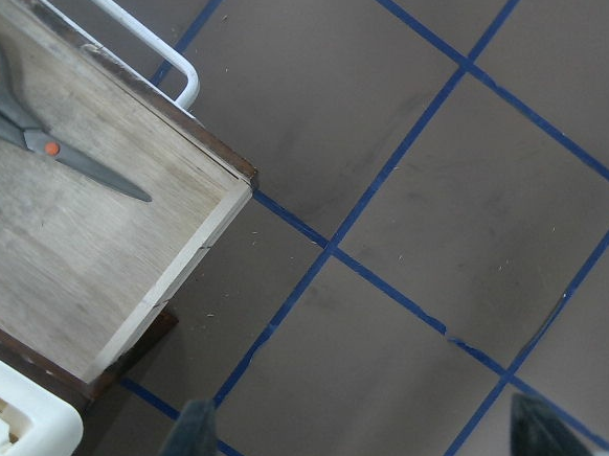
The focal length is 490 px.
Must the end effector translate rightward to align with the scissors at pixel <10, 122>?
no
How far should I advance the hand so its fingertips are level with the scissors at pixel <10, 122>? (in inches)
It's 8.5 inches.
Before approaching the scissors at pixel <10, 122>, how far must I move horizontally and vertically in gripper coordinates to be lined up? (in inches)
Go 9.8 inches left and 4.7 inches up.
